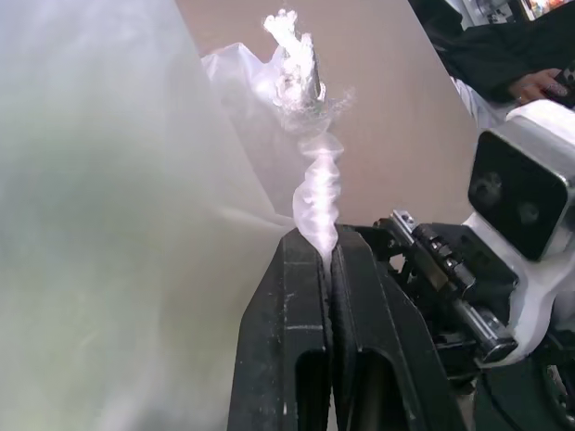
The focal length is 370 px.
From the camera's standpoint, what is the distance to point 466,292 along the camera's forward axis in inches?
5.07

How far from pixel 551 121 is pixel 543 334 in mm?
78

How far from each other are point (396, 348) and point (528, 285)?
0.105 meters

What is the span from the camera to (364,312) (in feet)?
0.212

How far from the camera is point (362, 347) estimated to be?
0.196 feet

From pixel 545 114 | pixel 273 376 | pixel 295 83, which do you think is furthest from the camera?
pixel 545 114

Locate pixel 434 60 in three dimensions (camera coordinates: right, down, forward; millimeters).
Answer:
(206, -218, 513)

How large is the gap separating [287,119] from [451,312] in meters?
0.096

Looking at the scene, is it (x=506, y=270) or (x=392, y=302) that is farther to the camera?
(x=506, y=270)

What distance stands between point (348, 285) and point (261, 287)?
0.016 meters

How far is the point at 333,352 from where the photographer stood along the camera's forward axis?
6.5 centimetres

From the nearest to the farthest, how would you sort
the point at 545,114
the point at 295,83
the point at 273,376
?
the point at 273,376 < the point at 295,83 < the point at 545,114

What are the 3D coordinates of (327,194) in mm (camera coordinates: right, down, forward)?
(9, -5, 85)

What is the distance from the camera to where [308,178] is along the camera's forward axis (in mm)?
87

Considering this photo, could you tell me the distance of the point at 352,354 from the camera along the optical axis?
6.0 centimetres

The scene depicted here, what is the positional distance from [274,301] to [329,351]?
1.3 cm

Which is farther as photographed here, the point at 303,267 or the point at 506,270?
the point at 506,270

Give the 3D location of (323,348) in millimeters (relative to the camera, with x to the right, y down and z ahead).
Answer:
(6, 22, 60)

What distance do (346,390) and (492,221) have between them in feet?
0.335

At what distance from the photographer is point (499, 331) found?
0.409 feet

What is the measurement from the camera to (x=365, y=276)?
71 millimetres

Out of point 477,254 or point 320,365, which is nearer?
point 320,365

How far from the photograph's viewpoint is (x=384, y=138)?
1.073 ft
